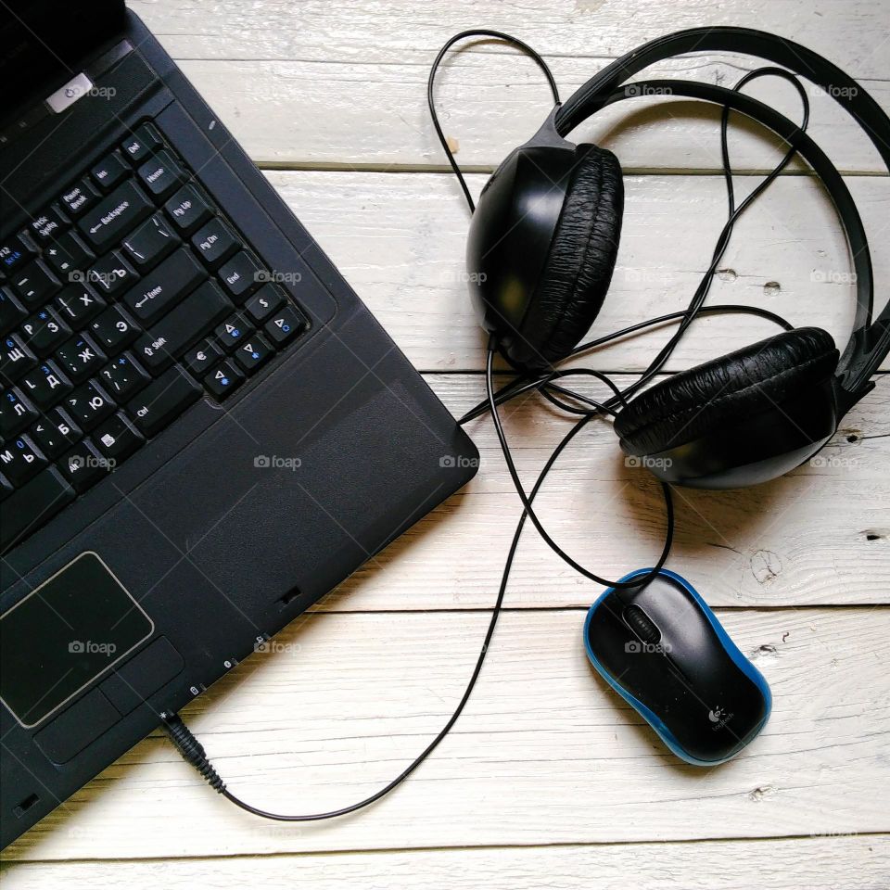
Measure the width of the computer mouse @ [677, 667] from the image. 5.6 centimetres
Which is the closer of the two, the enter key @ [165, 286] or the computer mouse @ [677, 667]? the enter key
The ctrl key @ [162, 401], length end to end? 2.9 centimetres
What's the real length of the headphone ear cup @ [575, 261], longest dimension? 9.4 centimetres
